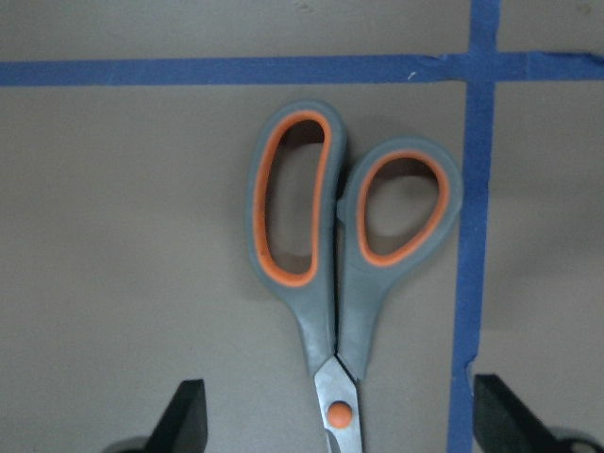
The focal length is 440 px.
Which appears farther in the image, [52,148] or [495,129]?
[52,148]

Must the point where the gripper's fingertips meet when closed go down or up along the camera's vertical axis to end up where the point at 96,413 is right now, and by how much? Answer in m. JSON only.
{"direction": "down", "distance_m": 0.025}

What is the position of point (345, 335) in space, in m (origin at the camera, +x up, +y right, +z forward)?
(-0.042, 0.017, 0.171)

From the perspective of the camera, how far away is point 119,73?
0.567 feet

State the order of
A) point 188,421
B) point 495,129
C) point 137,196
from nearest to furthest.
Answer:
point 188,421, point 495,129, point 137,196

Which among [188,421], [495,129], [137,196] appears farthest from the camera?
[137,196]

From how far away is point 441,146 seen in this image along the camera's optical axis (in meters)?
0.15

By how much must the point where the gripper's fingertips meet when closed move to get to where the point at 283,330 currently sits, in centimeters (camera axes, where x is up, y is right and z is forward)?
(1.6, -2.0, 1.9)

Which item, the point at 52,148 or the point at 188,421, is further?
the point at 52,148

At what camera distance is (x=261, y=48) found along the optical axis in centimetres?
16.5

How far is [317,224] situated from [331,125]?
0.119 feet

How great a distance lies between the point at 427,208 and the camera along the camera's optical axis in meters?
0.17

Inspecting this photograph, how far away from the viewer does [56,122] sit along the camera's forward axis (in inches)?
7.04

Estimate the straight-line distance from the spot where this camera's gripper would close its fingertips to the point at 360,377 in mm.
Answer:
17

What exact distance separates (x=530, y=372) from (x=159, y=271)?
153 millimetres

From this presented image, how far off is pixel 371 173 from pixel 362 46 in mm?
47

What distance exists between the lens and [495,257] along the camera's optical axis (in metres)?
0.16

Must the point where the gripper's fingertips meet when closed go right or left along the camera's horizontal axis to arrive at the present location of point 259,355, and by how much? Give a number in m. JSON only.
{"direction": "left", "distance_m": 0.031}

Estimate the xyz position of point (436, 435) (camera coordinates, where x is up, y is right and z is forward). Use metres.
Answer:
(-0.084, 0.054, 0.176)

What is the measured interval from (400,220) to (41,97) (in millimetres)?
153

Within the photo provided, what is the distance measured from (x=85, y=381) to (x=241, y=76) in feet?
0.48

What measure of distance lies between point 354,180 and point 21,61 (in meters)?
0.14

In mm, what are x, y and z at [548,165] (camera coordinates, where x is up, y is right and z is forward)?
(23, 89, 158)

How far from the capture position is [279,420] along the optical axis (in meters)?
0.18

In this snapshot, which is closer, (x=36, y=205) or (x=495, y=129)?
(x=495, y=129)

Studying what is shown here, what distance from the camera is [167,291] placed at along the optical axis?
0.18m

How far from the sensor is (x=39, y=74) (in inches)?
6.96
